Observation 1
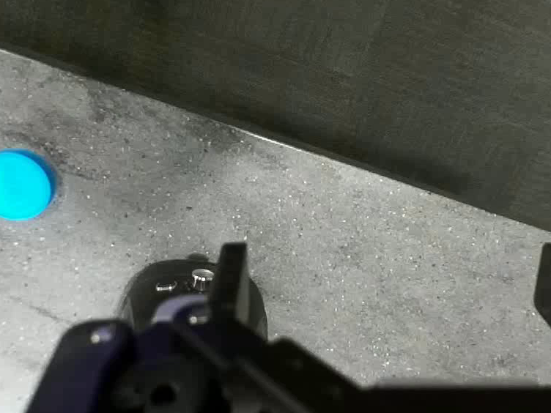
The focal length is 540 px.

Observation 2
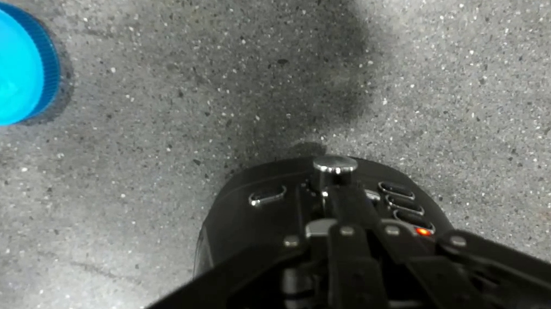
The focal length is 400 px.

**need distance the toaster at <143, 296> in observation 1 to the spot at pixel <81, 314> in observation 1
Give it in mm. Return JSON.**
{"value_mm": 124}

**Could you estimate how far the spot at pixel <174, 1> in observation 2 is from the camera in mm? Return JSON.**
{"value_mm": 237}

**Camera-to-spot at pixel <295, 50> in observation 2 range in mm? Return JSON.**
{"value_mm": 250}

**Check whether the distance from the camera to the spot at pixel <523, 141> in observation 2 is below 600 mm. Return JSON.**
{"value": true}

